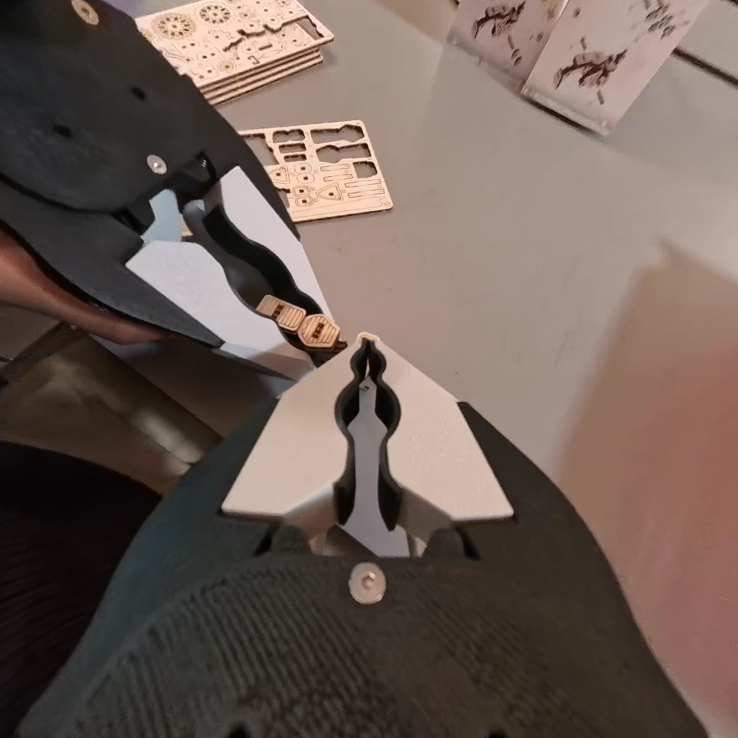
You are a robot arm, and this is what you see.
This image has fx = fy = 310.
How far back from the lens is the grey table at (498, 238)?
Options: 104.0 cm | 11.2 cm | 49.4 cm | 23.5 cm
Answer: 23.5 cm
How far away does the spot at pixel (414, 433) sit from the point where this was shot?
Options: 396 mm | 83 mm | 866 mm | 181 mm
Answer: 83 mm
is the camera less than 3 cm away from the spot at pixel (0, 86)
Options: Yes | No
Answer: No
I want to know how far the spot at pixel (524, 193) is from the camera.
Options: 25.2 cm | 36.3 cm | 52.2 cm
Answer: 25.2 cm
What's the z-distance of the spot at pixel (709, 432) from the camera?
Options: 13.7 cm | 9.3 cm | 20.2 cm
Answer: 20.2 cm
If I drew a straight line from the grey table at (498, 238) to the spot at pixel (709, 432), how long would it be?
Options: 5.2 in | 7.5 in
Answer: 7.5 in
